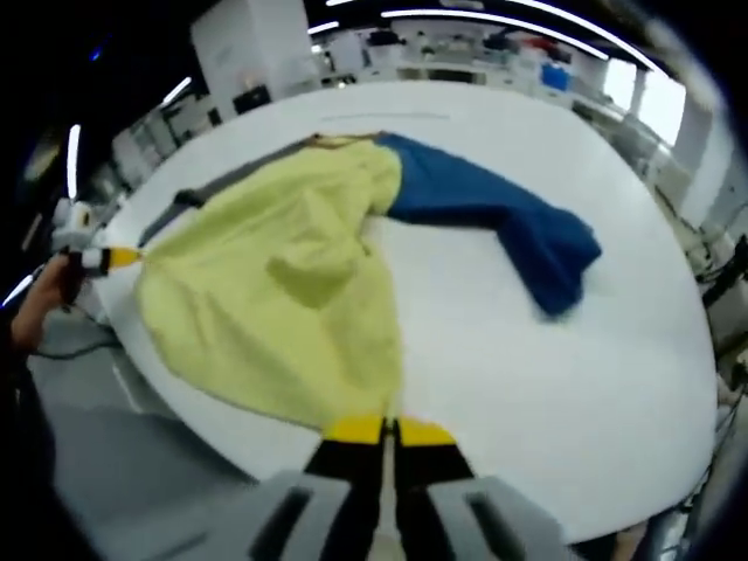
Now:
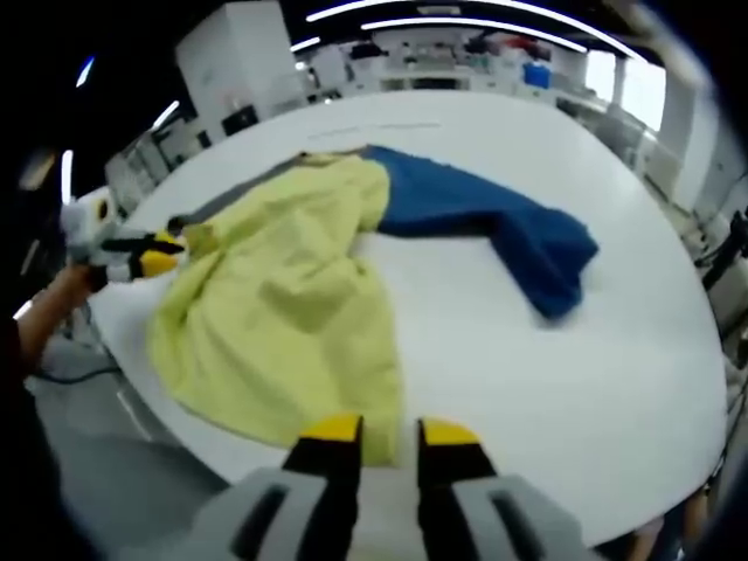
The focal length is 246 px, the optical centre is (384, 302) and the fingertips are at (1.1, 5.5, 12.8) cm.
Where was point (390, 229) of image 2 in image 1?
[399, 214]
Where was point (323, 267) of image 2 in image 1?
[330, 246]
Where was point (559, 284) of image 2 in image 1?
[561, 283]
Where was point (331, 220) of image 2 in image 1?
[341, 201]
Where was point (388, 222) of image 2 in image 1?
[398, 208]
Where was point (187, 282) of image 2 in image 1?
[193, 254]
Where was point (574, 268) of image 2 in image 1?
[577, 268]
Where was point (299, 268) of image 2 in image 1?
[307, 246]
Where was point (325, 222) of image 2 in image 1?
[335, 203]
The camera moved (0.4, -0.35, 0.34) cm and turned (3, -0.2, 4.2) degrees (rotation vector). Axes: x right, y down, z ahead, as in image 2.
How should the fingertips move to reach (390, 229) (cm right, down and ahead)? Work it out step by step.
In image 1: (399, 214)
Lens distortion: small
Without the rotation = (399, 214) rotated by (-3, 0.2, -4.2) degrees = (394, 227)
Parallax in x = 394 - 390 = 4 px, too small to triangulate
Depth by eye ≈ 20.7 cm
Right of the camera ≈ 0.5 cm
Down from the camera ≈ -6.4 cm
From the fingertips = (right, down, depth) - fingertips = (0.5, -6.4, 20.7) - (1.1, 5.5, 12.8) = (-0.6, -11.9, 7.9) cm
Between the fingers? no
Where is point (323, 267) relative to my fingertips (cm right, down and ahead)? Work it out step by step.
In image 1: (330, 246)
Lens distortion: small
Without the rotation = (330, 246) rotated by (-3, 0.2, -4.2) degrees = (328, 263)
Parallax in x = 328 - 323 = 5 px, too small to triangulate
Depth by eye ≈ 16.7 cm
Right of the camera ≈ -4.3 cm
Down from the camera ≈ -2.5 cm
From the fingertips = (right, down, depth) - fingertips = (-4.3, -2.5, 16.7) - (1.1, 5.5, 12.8) = (-5.4, -8.0, 3.9) cm
Between the fingers? no
